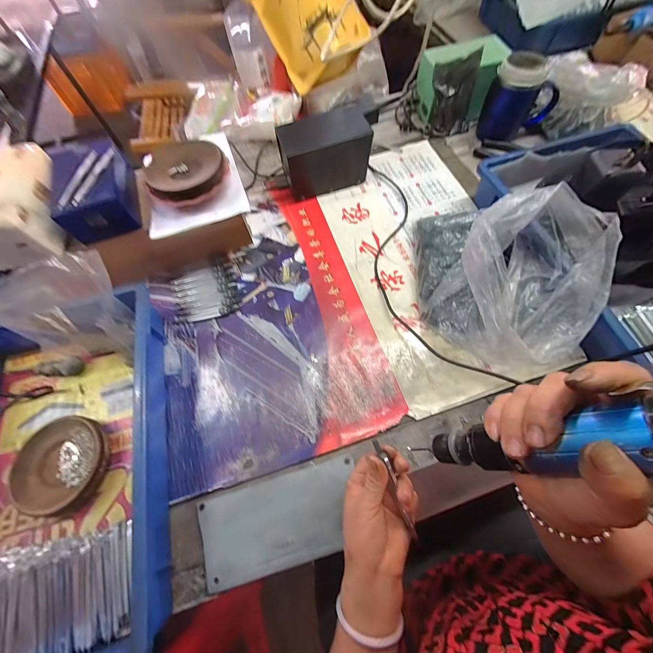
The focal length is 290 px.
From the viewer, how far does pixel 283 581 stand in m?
0.835

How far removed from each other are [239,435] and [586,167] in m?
0.616

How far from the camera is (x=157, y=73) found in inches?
73.14

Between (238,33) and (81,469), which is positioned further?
(238,33)

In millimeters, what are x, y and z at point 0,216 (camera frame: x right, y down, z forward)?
(-407, -137, 364)

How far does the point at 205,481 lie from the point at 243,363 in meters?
0.164

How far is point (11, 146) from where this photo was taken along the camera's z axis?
41.1cm

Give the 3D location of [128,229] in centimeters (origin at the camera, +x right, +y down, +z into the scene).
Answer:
(-30.2, -14.8, 44.3)

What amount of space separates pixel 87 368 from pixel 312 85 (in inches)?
29.19

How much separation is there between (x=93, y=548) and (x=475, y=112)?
3.079 ft

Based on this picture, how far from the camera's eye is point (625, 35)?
0.614 metres

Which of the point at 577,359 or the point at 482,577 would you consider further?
the point at 577,359

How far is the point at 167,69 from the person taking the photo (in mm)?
1909

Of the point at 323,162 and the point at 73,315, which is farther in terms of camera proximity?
the point at 323,162

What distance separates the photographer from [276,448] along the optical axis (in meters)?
0.395

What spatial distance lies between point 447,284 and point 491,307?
7.4cm

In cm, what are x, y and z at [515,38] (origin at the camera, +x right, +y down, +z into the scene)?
(44.4, -67.9, 68.5)

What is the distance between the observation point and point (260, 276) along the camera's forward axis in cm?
51.9

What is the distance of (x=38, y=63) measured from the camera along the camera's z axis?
111.5 centimetres

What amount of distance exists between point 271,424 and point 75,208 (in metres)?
0.397

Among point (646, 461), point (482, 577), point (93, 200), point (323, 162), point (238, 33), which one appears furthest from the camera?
point (238, 33)

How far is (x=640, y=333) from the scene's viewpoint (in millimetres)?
387

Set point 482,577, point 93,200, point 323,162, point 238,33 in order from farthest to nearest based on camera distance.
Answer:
point 238,33
point 323,162
point 93,200
point 482,577
